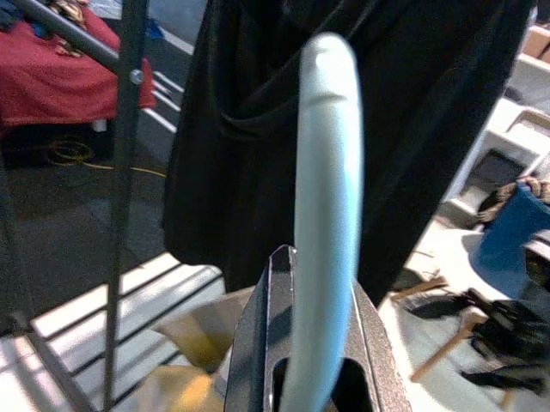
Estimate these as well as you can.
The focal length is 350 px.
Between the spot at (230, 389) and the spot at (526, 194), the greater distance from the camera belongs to the spot at (526, 194).
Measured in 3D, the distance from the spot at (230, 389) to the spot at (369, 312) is 1.3 in.
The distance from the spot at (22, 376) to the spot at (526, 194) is 54.0 in.
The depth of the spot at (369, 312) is 3.0 in.
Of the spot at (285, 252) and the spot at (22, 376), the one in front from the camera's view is the spot at (285, 252).
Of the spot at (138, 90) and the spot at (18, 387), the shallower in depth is the spot at (138, 90).
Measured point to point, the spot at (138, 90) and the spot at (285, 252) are 12.4 in apart.
